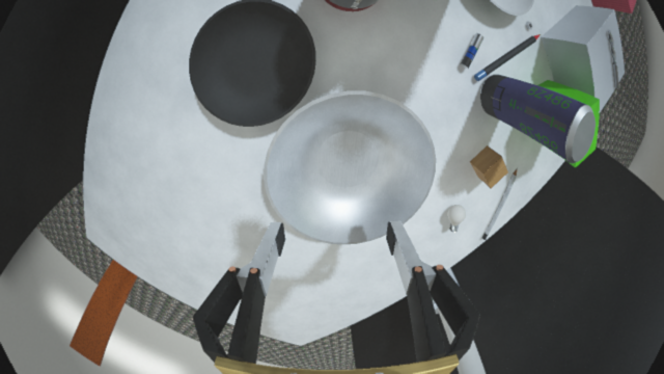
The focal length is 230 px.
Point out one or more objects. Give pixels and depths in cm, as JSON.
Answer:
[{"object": "pencil", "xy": [500, 205], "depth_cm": 30.0}, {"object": "block", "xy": [489, 166], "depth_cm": 23.0}, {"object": "bowl", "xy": [349, 167], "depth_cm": 25.0}, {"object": "pen", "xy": [505, 58], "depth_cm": 17.8}, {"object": "battery", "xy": [472, 50], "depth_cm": 17.6}, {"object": "bulb", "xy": [455, 216], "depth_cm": 27.8}]

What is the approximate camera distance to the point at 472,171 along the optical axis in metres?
0.269

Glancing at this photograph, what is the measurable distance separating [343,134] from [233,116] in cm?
11.1

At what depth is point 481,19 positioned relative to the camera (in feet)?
0.535

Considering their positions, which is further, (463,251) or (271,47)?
(463,251)

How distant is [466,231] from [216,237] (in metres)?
0.396

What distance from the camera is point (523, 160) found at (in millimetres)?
264

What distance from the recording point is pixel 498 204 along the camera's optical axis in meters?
0.307

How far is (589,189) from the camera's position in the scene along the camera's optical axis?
330mm

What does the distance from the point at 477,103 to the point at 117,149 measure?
1.530 feet

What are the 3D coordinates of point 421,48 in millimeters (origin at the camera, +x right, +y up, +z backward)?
(90, 138, -186)

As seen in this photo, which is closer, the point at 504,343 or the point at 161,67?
the point at 161,67

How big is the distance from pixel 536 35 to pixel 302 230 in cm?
38.6

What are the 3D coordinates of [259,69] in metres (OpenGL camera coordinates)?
(-0.067, 0.110, -0.186)

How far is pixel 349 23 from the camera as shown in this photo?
0.172 meters

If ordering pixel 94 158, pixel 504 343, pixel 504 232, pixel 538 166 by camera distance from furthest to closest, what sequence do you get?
1. pixel 504 232
2. pixel 504 343
3. pixel 538 166
4. pixel 94 158

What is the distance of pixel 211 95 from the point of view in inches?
7.25

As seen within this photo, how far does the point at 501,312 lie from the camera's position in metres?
0.404
